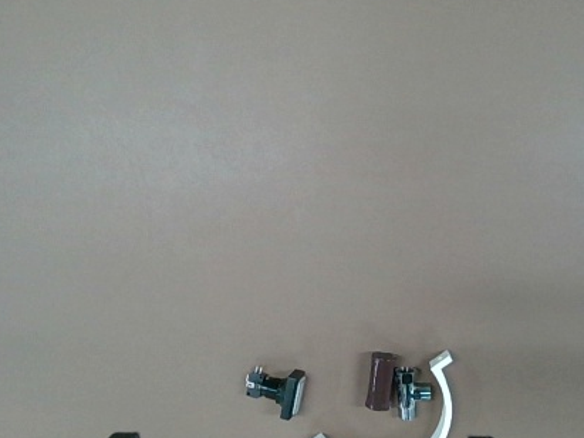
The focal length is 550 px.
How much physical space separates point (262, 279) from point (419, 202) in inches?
7.82

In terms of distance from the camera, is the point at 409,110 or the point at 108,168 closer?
the point at 409,110

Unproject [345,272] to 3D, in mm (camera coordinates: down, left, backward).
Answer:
(61, -62, -621)

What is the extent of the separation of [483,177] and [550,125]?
9.2 centimetres

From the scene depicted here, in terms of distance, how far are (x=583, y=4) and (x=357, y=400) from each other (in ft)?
1.657

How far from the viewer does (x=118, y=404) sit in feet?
2.149

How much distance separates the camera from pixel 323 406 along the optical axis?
0.627 metres

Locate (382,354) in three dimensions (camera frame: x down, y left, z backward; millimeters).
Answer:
(153, -103, -608)

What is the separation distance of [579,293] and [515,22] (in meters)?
0.309

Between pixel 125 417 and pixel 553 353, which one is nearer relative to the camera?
pixel 553 353

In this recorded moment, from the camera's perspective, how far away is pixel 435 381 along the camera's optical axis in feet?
2.007

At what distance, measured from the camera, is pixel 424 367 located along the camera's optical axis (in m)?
0.613

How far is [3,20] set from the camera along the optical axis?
2.162ft

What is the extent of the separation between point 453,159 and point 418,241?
0.098 m

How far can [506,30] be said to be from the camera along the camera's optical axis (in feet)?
1.956

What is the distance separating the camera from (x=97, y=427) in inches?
25.92

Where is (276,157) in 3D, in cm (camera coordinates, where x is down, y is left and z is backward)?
(-6.8, 1.6, -62.8)

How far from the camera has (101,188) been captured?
0.651m

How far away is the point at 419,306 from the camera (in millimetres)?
612

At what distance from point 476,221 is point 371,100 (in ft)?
0.585
